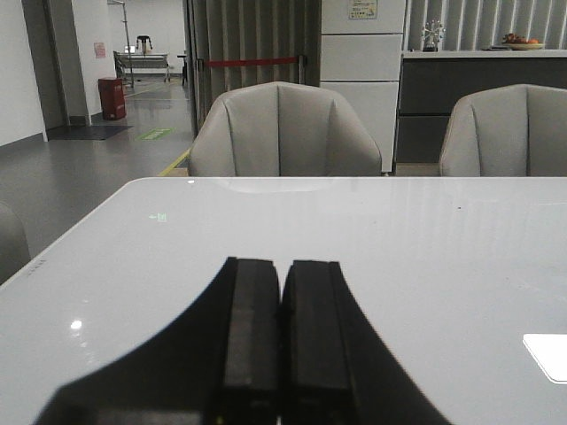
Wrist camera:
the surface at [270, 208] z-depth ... 74.3 cm
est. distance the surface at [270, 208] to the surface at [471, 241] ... 31.7 cm
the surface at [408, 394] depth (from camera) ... 7.1 cm
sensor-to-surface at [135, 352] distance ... 7.3 cm
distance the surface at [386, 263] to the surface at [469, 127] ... 62.9 cm
